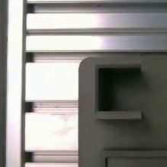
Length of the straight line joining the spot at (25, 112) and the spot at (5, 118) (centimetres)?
~1.7 cm.
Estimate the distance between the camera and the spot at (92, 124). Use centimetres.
~23.4 cm.
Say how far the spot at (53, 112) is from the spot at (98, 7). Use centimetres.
~9.2 cm.
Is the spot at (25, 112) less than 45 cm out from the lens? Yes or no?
Yes.
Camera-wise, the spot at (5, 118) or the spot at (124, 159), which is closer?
The spot at (124, 159).
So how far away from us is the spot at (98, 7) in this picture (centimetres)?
~25.0 cm.
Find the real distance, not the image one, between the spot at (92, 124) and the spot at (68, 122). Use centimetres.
~2.1 cm.
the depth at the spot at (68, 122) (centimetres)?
~24.4 cm.
